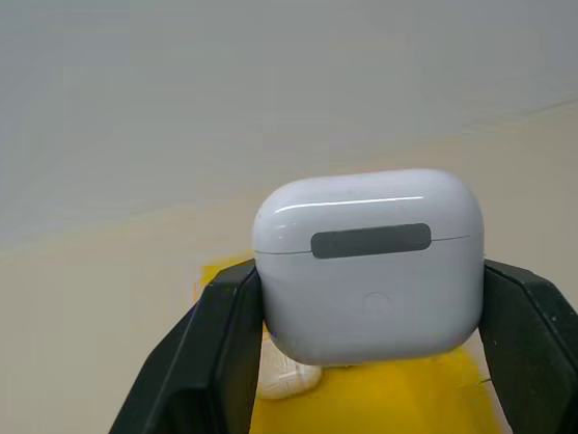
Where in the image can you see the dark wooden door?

no dark wooden door visible

